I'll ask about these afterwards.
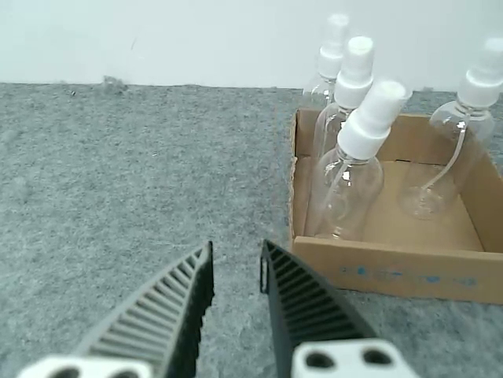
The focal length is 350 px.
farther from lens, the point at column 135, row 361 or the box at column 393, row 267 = The box at column 393, row 267.
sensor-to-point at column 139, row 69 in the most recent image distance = 44.0 centimeters.
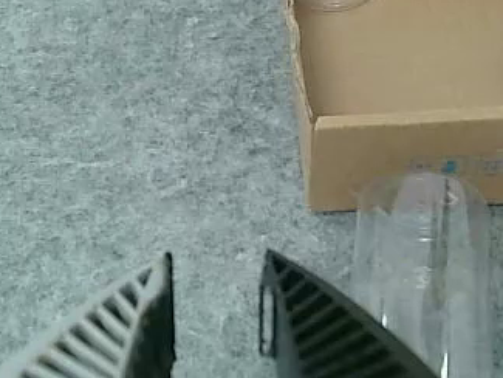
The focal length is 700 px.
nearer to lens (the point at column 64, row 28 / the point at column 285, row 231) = The point at column 285, row 231.
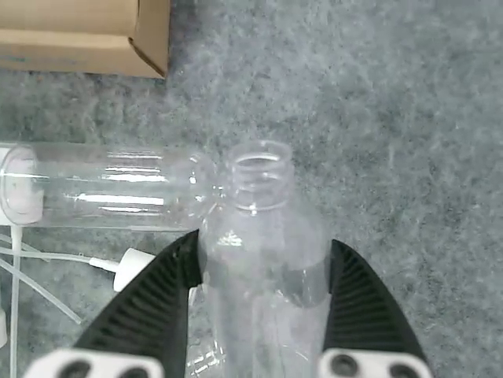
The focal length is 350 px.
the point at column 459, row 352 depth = 20.7 centimeters.
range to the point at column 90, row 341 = 8.0 centimeters.
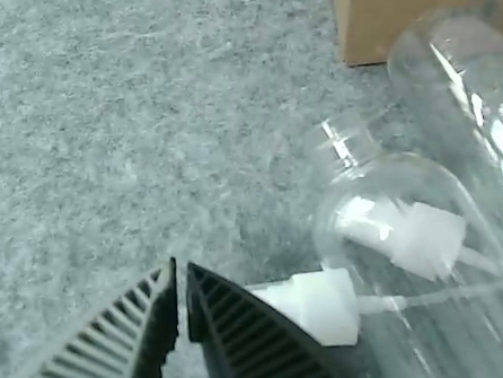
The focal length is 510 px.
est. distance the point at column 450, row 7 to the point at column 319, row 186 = 7.4 centimeters.
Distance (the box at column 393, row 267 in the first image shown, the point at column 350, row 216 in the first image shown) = 4.2 centimeters.
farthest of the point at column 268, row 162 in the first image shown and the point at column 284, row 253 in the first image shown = The point at column 268, row 162 in the first image shown.
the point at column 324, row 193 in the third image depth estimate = 20.1 centimeters.
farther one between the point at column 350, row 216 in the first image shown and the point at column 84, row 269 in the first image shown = The point at column 84, row 269 in the first image shown.
